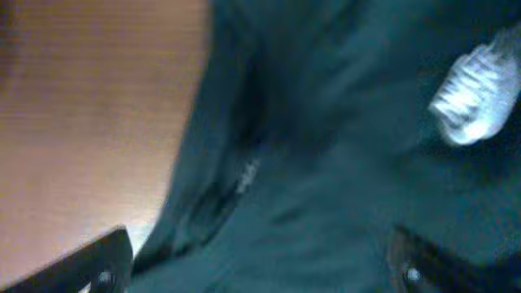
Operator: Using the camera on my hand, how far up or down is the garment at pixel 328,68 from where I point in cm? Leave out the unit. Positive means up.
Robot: +5.1
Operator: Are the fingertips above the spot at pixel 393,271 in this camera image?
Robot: yes
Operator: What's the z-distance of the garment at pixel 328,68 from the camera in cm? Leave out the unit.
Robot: 12.4
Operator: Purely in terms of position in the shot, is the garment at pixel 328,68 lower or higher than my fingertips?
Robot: higher
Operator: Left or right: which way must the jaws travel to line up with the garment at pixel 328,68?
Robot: right
